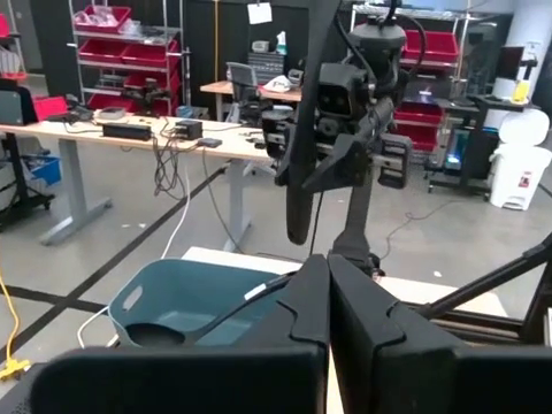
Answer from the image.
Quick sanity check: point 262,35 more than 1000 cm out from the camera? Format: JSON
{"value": false}
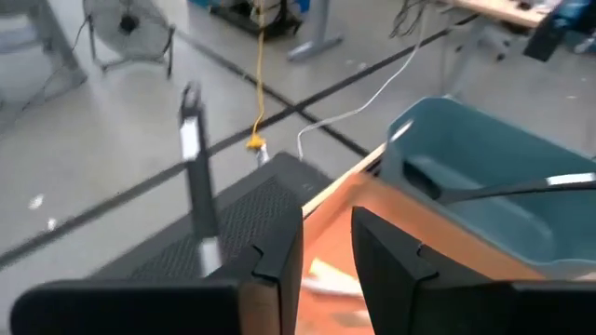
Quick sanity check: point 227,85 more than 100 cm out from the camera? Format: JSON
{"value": true}
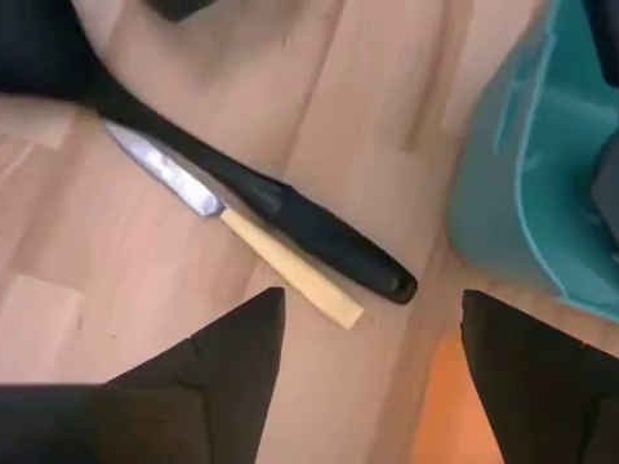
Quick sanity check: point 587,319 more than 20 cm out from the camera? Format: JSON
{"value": true}
